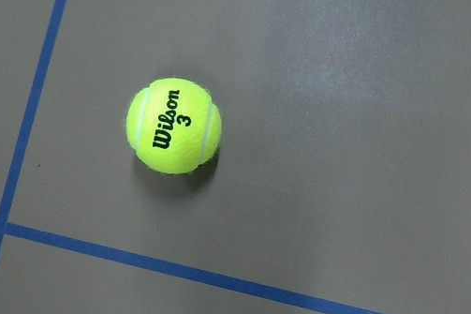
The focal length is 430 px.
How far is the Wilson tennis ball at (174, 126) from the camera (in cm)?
30.1
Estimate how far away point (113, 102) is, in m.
0.36
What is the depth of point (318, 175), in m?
0.34
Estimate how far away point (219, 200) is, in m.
0.34
